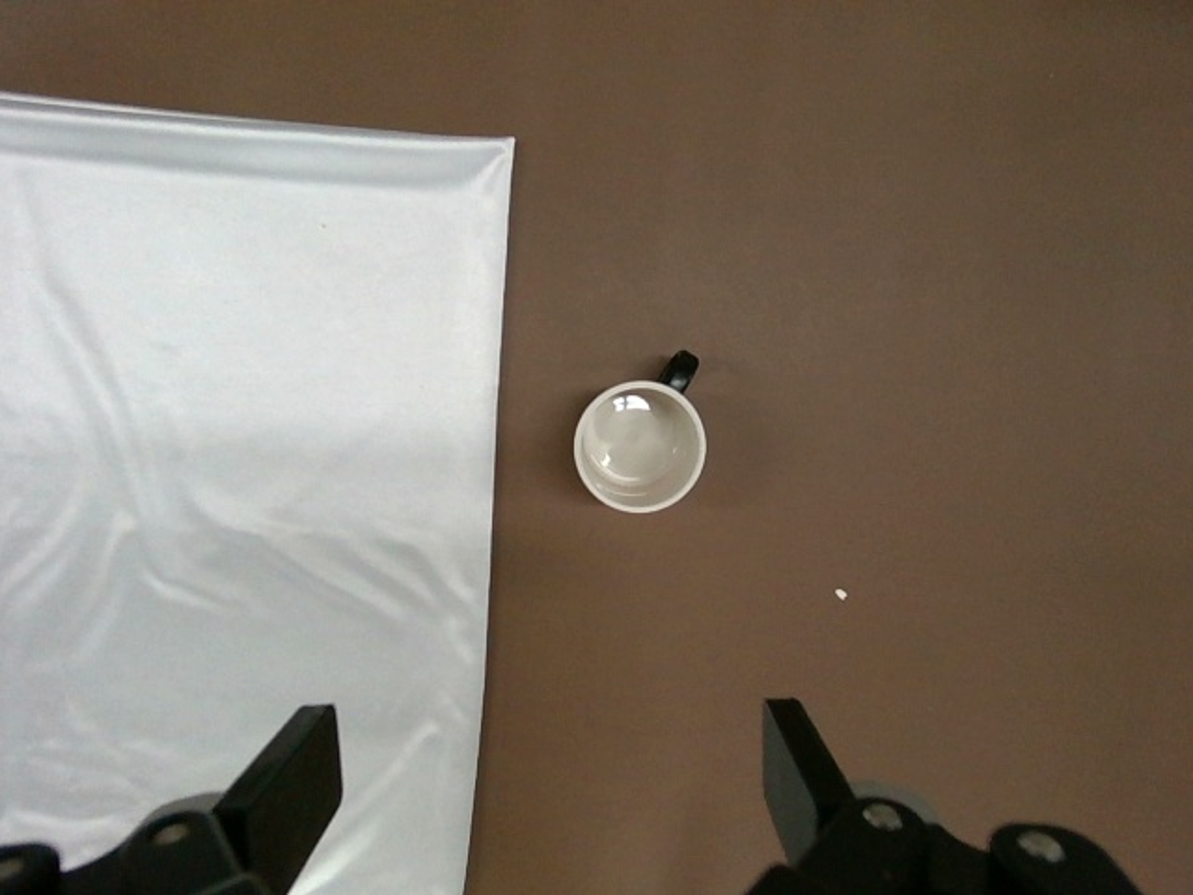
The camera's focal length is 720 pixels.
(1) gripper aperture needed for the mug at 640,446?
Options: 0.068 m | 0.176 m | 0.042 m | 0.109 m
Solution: 0.109 m
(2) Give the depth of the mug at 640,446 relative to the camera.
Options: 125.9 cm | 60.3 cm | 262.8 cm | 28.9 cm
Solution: 60.3 cm
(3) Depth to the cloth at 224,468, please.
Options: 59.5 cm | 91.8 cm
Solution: 59.5 cm
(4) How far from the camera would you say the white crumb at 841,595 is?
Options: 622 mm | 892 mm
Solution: 622 mm
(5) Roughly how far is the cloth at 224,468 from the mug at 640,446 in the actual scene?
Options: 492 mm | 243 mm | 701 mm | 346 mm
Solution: 346 mm
